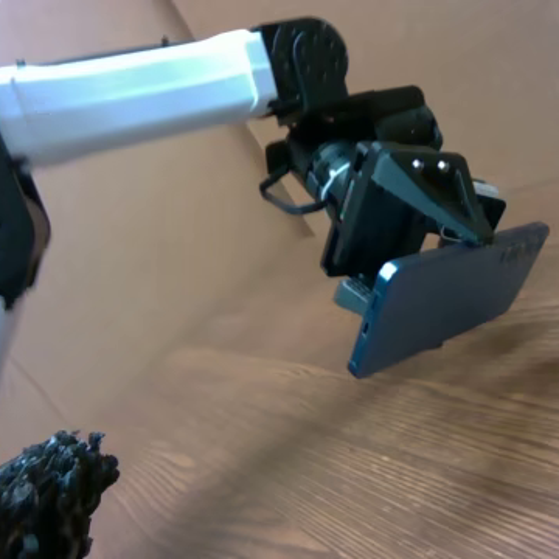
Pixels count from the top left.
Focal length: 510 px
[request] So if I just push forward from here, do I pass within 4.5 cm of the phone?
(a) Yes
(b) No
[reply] (b) No
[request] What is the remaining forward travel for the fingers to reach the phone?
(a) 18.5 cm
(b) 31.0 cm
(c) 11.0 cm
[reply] (a) 18.5 cm
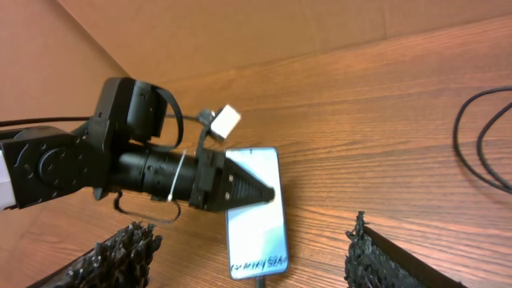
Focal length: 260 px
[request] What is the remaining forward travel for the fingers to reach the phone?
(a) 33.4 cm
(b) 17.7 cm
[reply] (b) 17.7 cm
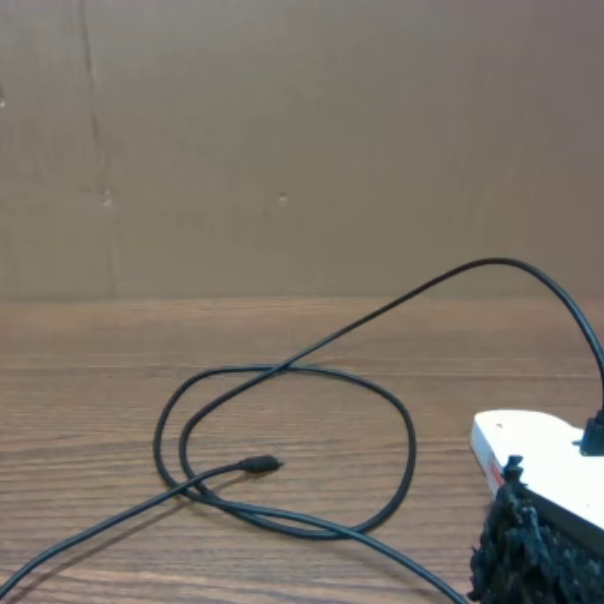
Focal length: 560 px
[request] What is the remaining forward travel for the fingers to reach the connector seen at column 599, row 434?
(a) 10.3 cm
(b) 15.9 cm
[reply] (b) 15.9 cm
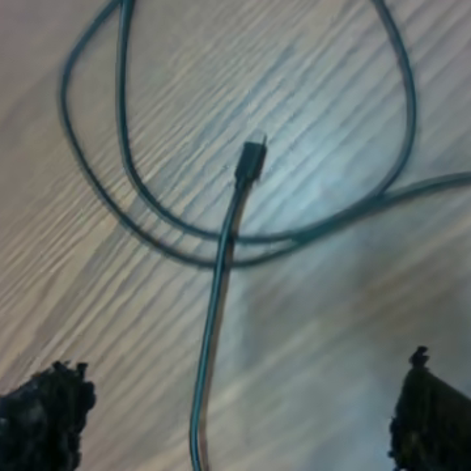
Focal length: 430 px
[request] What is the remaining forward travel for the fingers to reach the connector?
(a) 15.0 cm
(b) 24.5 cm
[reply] (a) 15.0 cm
